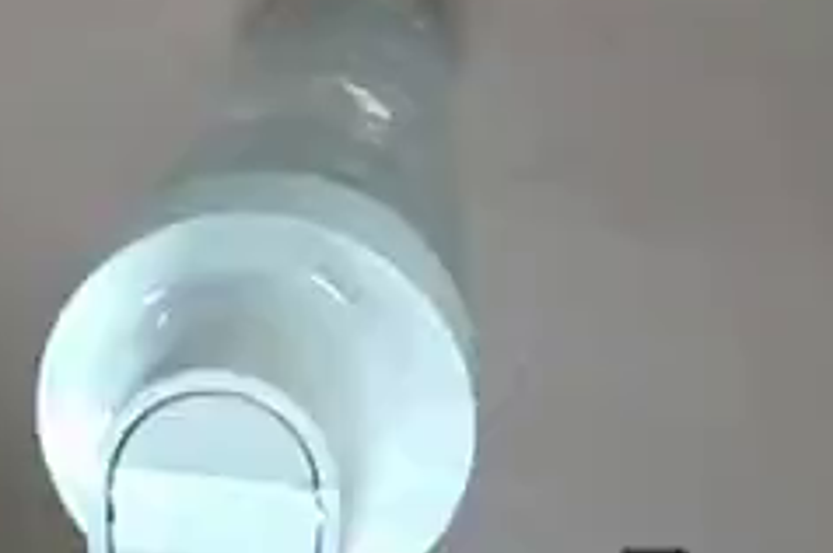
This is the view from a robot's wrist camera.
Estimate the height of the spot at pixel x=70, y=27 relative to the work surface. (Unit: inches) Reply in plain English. Its height is 0.0 inches.
